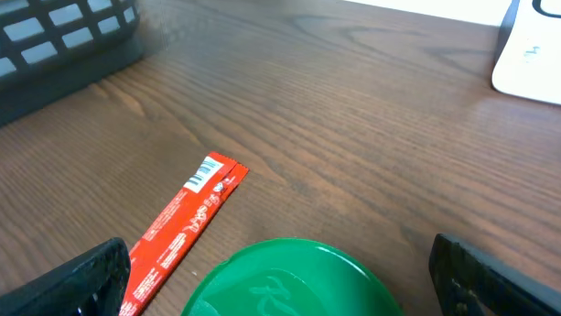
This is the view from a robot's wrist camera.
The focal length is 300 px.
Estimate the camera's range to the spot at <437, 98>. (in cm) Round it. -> 28 cm.
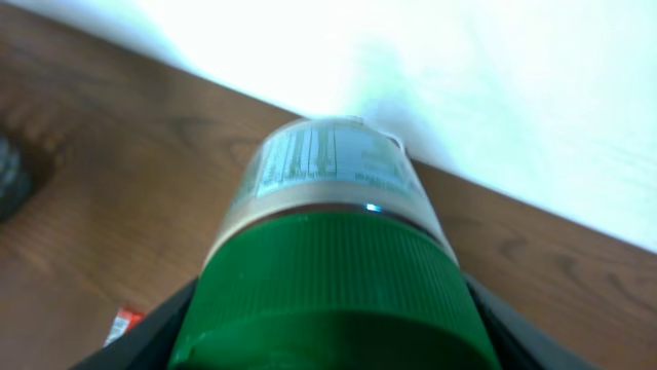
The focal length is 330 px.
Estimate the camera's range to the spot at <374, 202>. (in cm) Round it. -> 7 cm.
